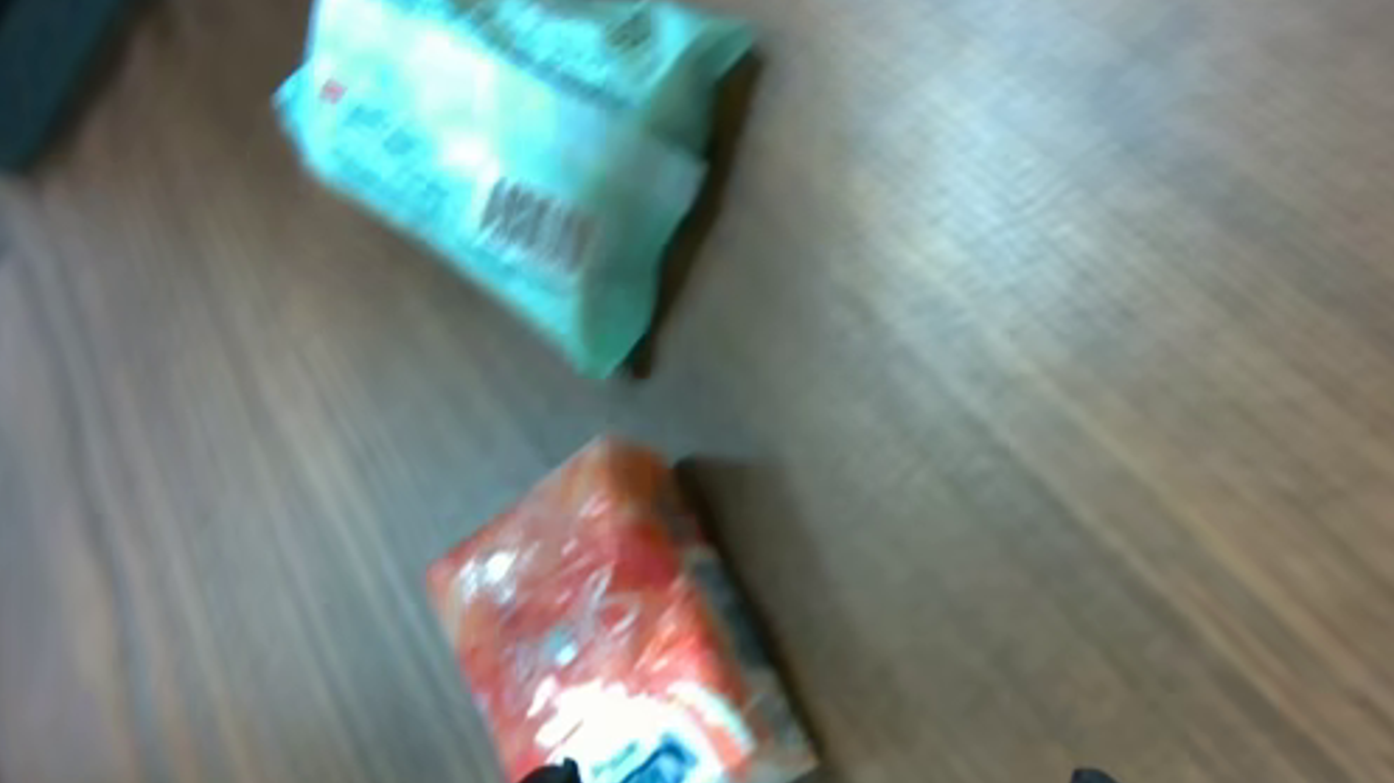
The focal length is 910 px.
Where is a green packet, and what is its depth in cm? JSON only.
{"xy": [497, 99], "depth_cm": 19.2}
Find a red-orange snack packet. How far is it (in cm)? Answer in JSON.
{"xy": [621, 677], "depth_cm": 16.2}
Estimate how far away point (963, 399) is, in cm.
17.2
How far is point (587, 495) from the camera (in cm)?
17.2
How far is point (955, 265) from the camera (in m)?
0.18
